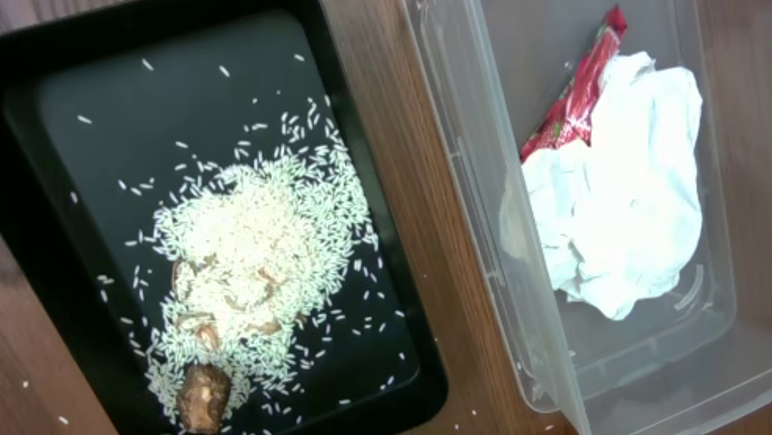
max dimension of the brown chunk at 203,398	0.041 m
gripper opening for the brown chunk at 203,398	0.028 m
